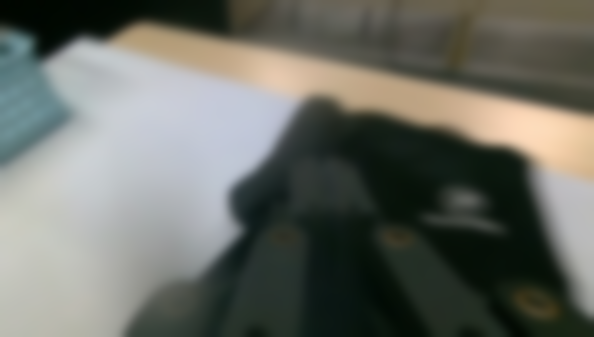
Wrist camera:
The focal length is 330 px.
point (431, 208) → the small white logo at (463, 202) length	2.3 cm.
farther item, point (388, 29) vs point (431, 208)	Point (388, 29).
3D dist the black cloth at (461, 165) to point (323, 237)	20.4 cm.
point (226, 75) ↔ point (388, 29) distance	118.3 cm.
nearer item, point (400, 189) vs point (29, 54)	Point (400, 189).
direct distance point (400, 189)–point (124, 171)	24.5 cm.
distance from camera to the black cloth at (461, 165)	24.7 cm.
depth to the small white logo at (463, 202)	22.6 cm.
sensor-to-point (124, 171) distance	30.1 cm.
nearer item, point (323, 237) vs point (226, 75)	Point (323, 237).
